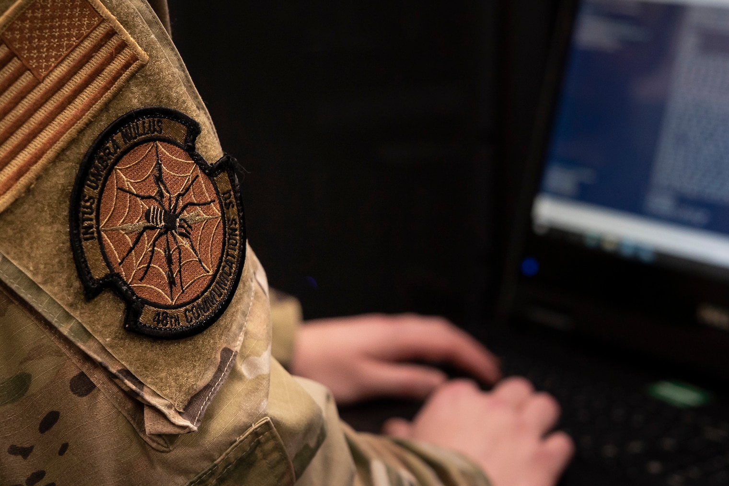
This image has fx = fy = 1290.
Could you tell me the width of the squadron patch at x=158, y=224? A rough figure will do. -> I'd say 0.09 m.
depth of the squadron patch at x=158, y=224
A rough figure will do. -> The camera is 0.50 m from the squadron patch at x=158, y=224.
